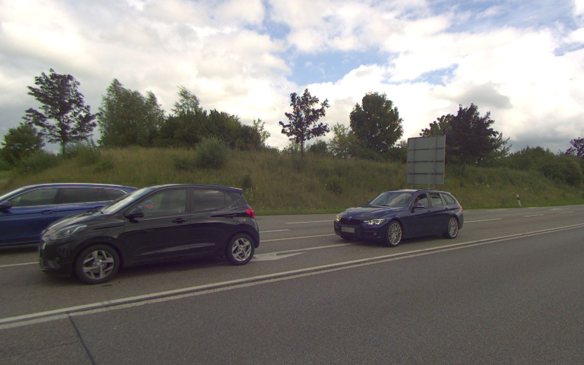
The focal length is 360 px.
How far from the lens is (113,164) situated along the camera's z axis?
1011 inches

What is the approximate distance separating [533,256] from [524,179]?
45859 millimetres

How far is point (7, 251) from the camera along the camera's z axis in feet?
25.0

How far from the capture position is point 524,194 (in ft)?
134

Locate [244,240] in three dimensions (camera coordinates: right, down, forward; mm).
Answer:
(-916, 1079, 6999)

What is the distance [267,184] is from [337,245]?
1712 centimetres

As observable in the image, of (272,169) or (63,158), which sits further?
(63,158)

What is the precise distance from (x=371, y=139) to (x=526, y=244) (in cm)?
3397

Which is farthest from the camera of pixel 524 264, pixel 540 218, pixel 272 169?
pixel 272 169

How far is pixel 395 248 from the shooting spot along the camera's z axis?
8.60m

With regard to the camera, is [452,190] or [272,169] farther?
[452,190]

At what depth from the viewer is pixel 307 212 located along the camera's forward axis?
19400 mm

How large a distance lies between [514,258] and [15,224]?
10.5m

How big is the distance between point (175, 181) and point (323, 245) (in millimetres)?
17491

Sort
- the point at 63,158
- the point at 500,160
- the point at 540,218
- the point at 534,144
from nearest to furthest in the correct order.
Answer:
the point at 540,218, the point at 63,158, the point at 500,160, the point at 534,144

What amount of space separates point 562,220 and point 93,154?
29330 mm

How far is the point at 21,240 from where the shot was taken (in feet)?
25.1

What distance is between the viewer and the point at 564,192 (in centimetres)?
4708

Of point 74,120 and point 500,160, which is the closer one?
point 74,120

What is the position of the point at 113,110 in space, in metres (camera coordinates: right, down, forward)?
(-21.52, -8.36, 43.85)

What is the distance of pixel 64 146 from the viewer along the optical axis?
32090 mm

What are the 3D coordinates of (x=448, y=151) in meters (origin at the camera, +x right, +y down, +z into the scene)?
(18.08, -3.45, 42.20)

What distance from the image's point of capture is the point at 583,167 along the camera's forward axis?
2427 inches
